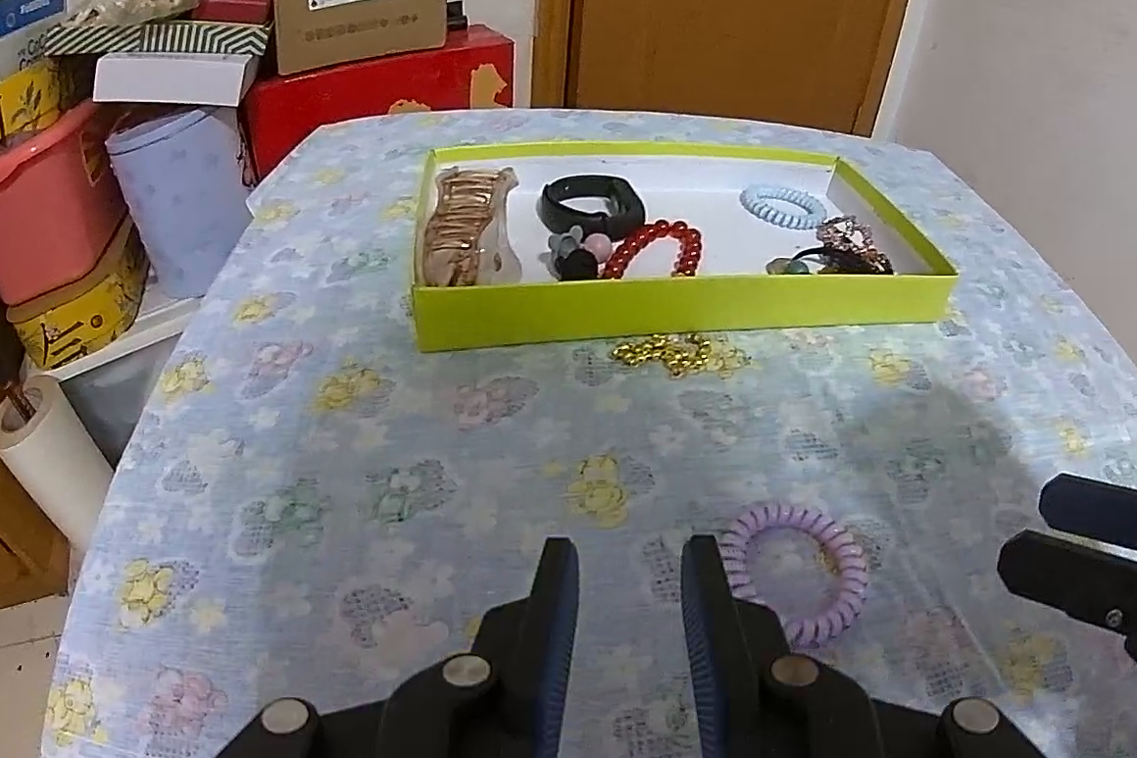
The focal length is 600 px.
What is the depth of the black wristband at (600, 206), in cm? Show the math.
Physical size: about 5.9 cm
Opposite edges: (539, 199), (644, 212)
Size in the image = sqrt((644 - 539)^2 + (212 - 199)^2) = 106 px
Distance from the camera = focal length * physical size / size in the image = 600 * 5.9 / 106 = 33.4 cm
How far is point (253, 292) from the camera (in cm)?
27.2
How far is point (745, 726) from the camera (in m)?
0.070
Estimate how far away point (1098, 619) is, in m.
0.108
